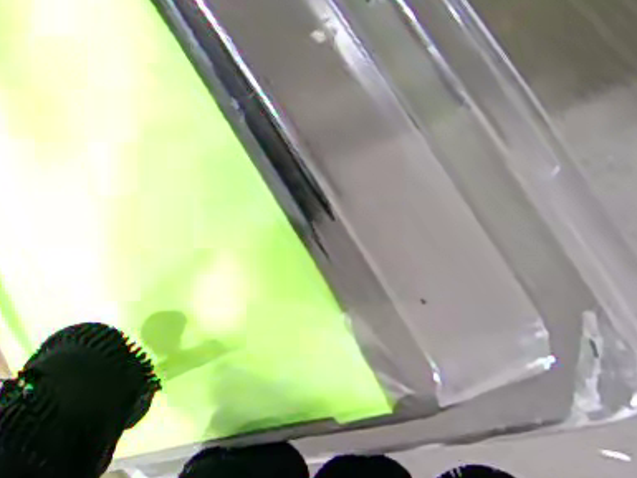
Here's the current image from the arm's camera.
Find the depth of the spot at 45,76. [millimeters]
~135 mm
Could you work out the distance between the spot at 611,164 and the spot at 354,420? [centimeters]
~11.1 cm
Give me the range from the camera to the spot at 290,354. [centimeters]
~12.4 cm
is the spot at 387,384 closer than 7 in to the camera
yep
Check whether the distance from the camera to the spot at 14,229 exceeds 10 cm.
yep
